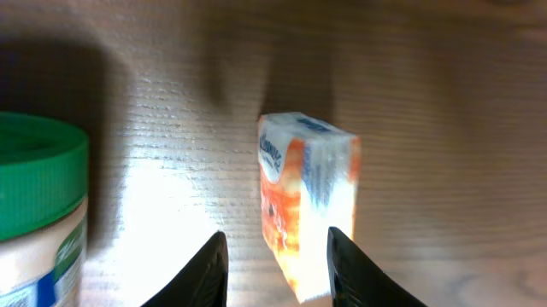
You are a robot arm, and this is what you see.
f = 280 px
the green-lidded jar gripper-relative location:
8.1 centimetres to the left, 3.3 centimetres up, 1.8 centimetres forward.
